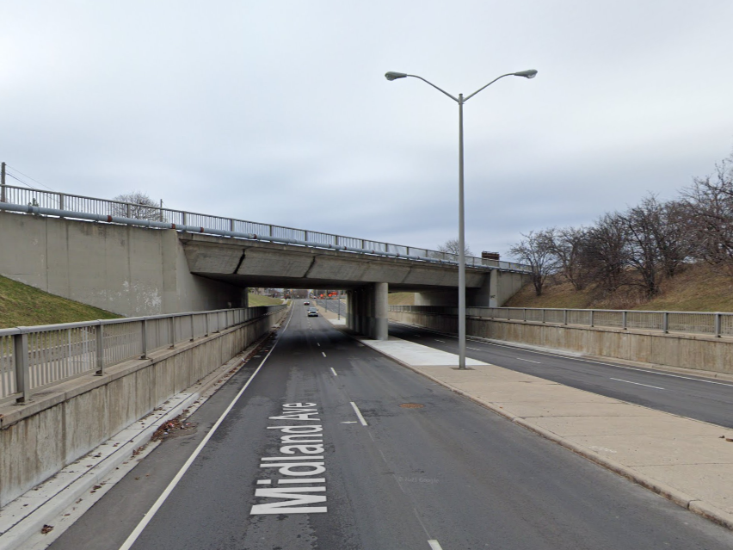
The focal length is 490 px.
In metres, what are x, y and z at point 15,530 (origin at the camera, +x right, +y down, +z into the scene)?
(-3.73, 2.71, 5.11)

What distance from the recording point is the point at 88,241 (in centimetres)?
2190

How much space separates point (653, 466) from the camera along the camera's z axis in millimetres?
7367

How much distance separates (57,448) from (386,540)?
16.0 feet

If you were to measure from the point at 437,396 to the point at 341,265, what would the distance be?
2225 centimetres

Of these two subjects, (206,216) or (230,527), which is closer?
(230,527)

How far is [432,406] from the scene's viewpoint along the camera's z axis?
41.6 ft

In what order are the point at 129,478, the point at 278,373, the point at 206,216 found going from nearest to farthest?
the point at 129,478 < the point at 278,373 < the point at 206,216

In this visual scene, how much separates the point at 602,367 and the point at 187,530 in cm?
2054

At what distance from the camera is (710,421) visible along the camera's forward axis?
1084cm

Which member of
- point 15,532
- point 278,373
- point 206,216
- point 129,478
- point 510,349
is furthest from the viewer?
point 510,349

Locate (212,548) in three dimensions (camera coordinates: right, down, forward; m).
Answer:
(-1.62, 2.87, 5.08)

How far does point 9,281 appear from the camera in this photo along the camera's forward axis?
63.5 ft

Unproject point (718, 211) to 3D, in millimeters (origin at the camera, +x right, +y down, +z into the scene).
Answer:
(23106, -4153, 32899)

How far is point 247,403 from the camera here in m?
13.5

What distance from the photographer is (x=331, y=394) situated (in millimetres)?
14914

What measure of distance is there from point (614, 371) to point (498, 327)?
19.2 metres

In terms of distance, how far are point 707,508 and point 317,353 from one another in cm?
2445

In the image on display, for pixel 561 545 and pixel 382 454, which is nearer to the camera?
pixel 561 545

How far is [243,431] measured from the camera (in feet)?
33.5

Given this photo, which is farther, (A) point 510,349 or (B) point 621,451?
(A) point 510,349

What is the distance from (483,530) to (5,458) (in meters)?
5.55

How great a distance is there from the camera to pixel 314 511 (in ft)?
19.9
